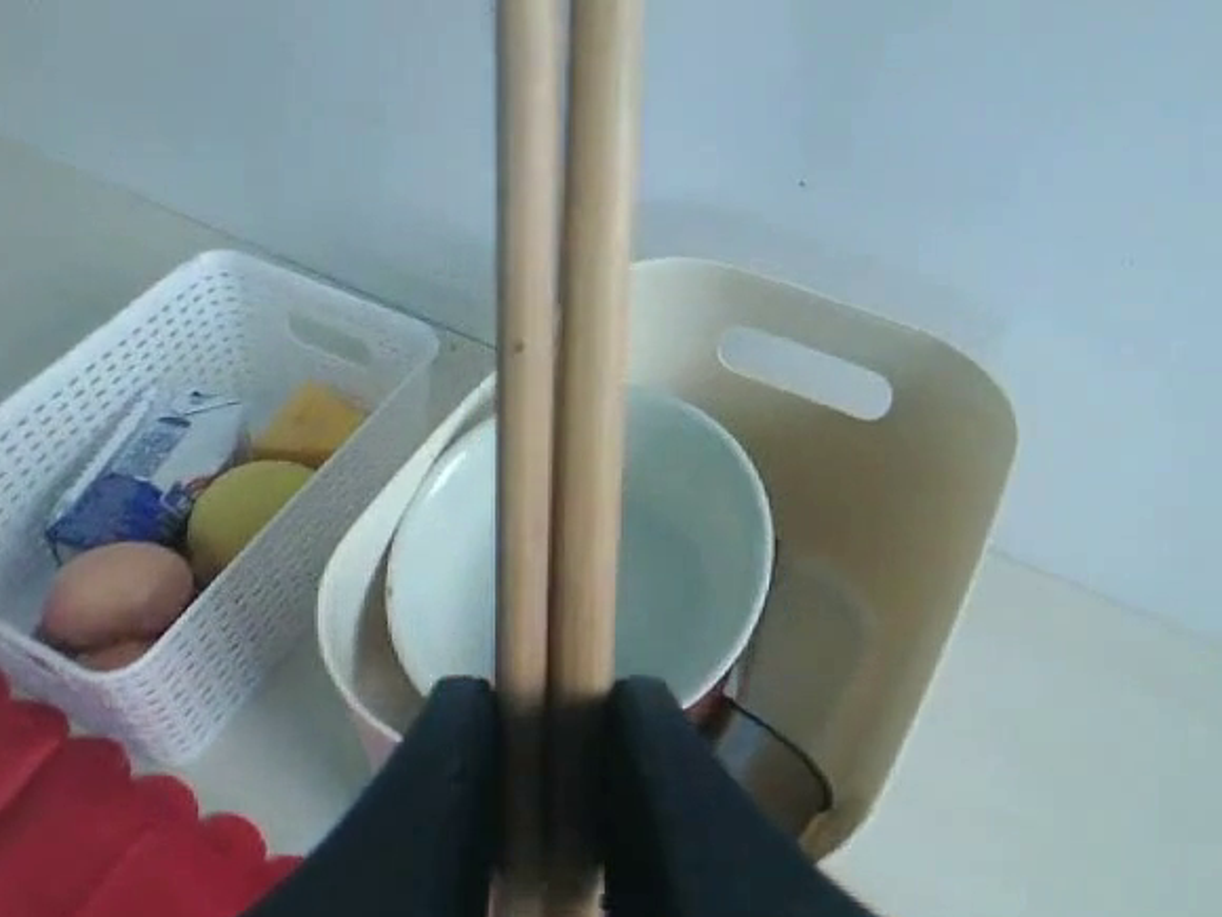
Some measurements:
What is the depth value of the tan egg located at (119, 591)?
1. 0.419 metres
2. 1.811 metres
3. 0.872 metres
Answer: 1.
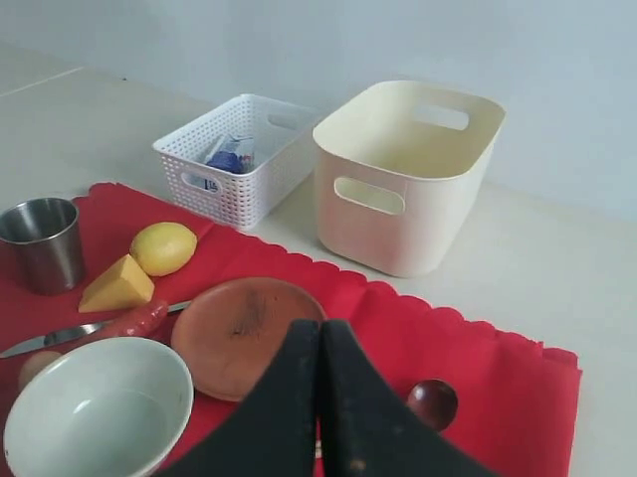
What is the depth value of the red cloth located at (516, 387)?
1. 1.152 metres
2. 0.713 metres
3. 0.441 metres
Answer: 3.
